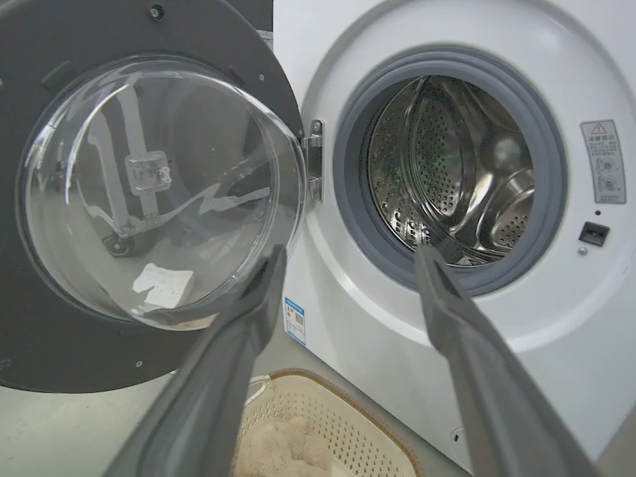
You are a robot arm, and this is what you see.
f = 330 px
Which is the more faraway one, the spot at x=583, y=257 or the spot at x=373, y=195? The spot at x=373, y=195, by depth.
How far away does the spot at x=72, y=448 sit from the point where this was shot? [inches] Close to 24.2 inches.
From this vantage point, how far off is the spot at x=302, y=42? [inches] 19.9 inches, roughly.
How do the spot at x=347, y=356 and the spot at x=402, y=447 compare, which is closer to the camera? It looks like the spot at x=402, y=447 is nearer.
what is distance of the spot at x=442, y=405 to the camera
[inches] It's about 20.3 inches away.
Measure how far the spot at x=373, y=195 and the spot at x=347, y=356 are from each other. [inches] roughly 13.1 inches
